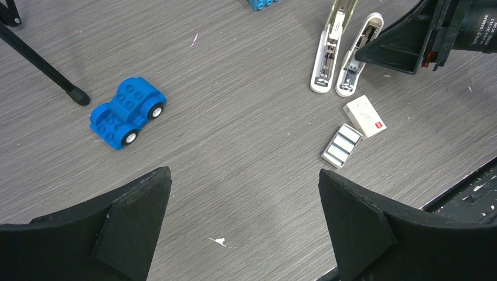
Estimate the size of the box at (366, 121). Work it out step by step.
Physical size ~ 5.4 cm
Opposite edges: (353, 100), (375, 134)
Apparent size = sqrt((375 - 353)**2 + (134 - 100)**2) = 40 px
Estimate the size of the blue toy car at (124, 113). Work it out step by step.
Physical size ~ 9.4 cm
Opposite edges: (101, 138), (152, 86)
Apparent size = sqrt((152 - 101)**2 + (138 - 86)**2) = 73 px
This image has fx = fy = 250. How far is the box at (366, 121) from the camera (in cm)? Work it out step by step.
Distance = focal length * physical size / apparent size = 250 * 5.4 / 40 = 33.8 cm
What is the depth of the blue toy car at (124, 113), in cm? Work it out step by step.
Distance = focal length * physical size / apparent size = 250 * 9.4 / 73 = 32.2 cm
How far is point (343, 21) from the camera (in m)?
0.354
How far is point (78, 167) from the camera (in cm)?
33.4
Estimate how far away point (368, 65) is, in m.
0.379
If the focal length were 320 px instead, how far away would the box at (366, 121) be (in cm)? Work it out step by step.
Distance = focal length * physical size / apparent size = 320 * 5.4 / 40 = 43.2 cm
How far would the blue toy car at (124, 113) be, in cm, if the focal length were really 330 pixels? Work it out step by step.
Distance = focal length * physical size / apparent size = 330 * 9.4 / 73 = 42.5 cm
